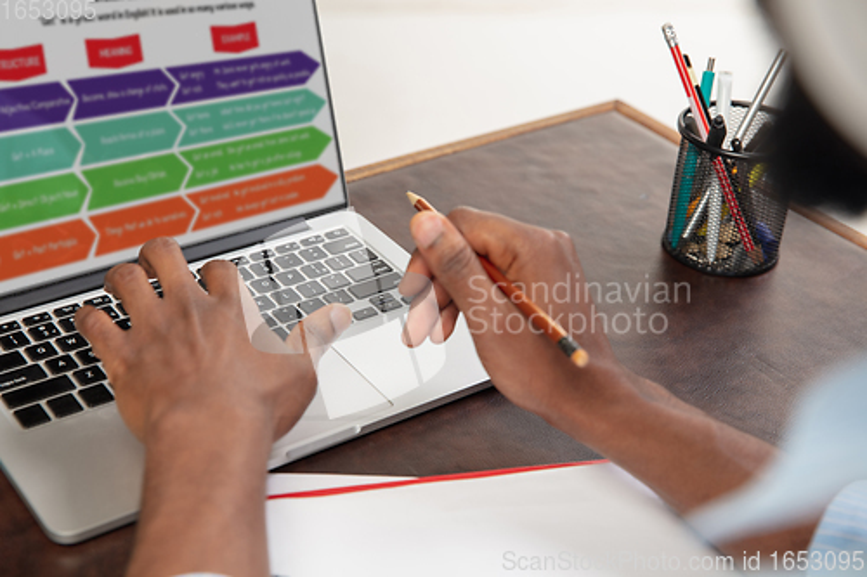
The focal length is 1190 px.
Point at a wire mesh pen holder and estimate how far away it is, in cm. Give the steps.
Pixel: (723, 203)
Edges: (713, 106), (729, 276)
Size in the image = √((729 - 713)² + (276 - 106)²) = 171 px
Actual size ≈ 11.5 cm
Distance from the camera = focal length · actual size / size in the image = 1190 · 11.5 / 171 = 80.0 cm
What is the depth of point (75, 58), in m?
0.748
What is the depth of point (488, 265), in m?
0.649
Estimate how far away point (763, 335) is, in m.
0.766
